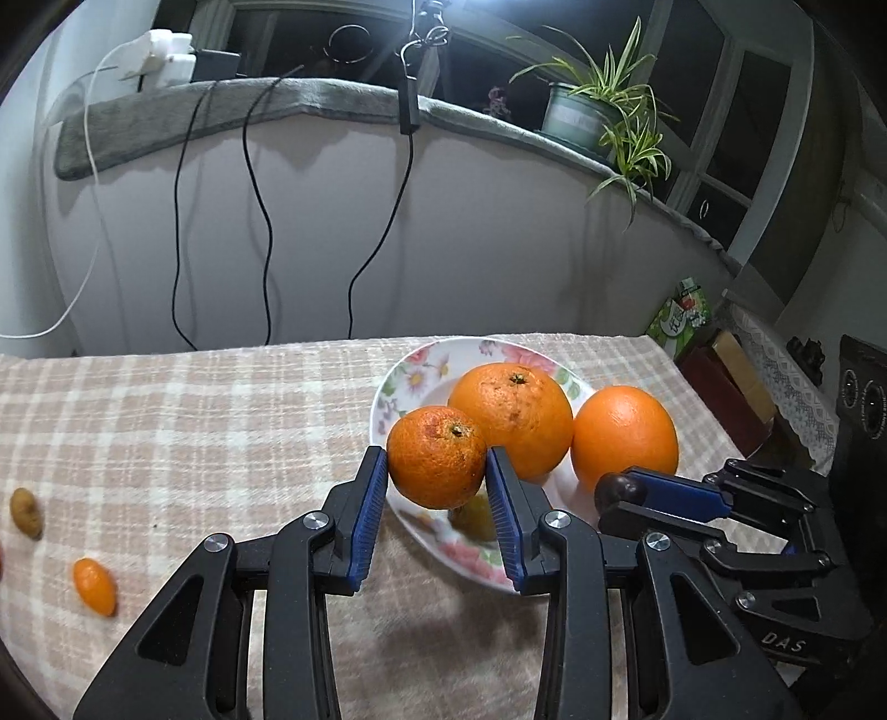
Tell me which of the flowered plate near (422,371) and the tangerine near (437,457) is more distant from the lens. the flowered plate
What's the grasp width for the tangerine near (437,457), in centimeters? 3.3 cm
